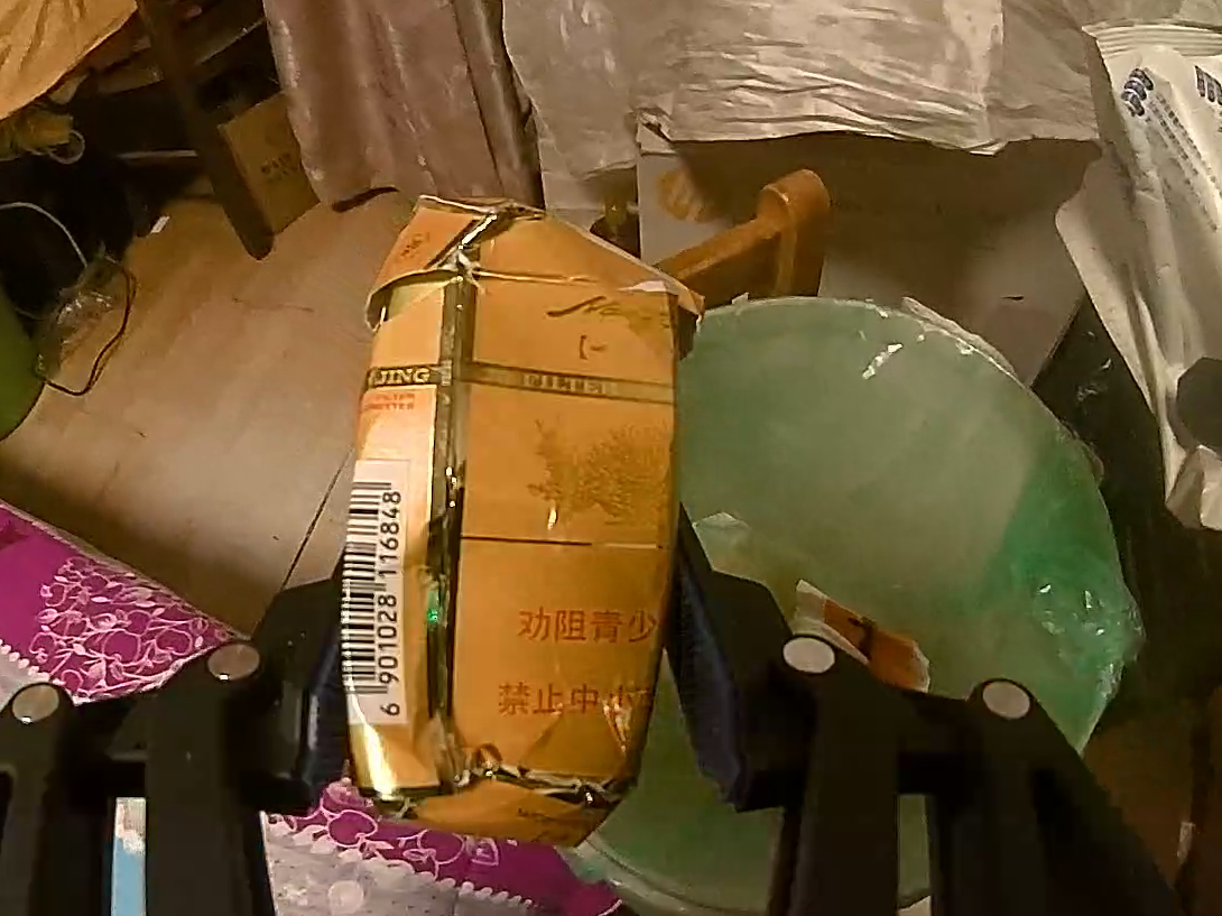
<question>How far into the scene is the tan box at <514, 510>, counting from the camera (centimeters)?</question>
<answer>Somewhere near 8.8cm.</answer>
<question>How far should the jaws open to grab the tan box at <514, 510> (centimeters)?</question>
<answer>Close to 4.3cm.</answer>
